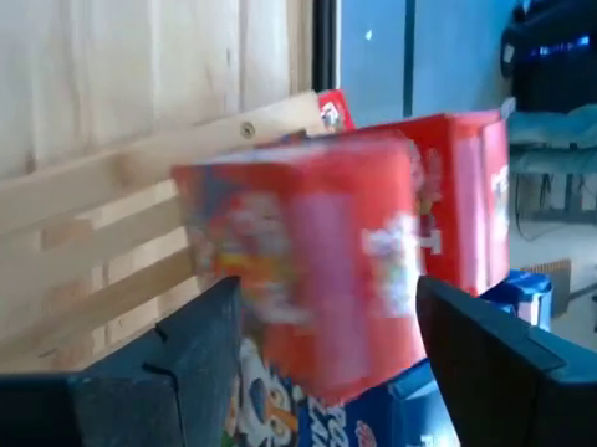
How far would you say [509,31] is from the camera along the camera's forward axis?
2.488 metres

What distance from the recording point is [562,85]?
2.492 meters

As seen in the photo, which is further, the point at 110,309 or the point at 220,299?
the point at 110,309

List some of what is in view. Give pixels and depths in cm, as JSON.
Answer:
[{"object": "red box", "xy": [304, 260], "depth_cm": 11.3}]

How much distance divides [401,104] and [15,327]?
193.2cm

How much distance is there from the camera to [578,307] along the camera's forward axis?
126.87 inches

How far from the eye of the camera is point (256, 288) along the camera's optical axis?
0.131 meters

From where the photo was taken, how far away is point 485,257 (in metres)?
0.153

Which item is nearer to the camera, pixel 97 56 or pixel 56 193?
pixel 56 193

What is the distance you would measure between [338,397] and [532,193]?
314.7cm

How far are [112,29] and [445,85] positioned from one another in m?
2.091

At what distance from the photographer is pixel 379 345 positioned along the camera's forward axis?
0.116 meters

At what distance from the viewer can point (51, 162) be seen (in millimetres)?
313

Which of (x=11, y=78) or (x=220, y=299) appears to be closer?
(x=220, y=299)

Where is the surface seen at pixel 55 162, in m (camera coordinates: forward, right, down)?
(0.314, -0.191, -0.048)

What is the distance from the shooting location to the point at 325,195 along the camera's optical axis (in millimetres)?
110

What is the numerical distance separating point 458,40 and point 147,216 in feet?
7.798

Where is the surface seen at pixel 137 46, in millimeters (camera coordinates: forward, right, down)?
(346, -139, -153)
